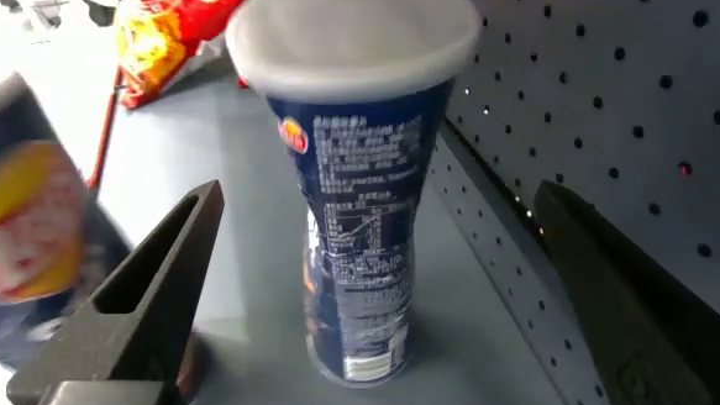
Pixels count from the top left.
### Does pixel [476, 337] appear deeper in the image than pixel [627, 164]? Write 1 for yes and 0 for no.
1

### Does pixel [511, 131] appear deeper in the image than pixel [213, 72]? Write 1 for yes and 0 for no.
0

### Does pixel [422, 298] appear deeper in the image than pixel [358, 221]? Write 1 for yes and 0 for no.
1

